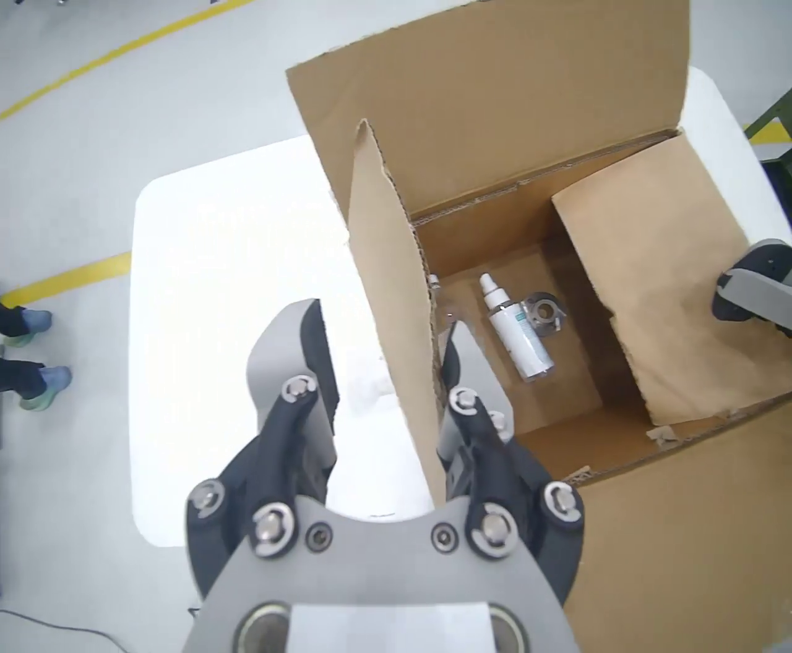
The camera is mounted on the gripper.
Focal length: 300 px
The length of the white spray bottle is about 13 cm.
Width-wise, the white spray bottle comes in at 4 cm.
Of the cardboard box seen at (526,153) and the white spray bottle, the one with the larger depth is the white spray bottle.
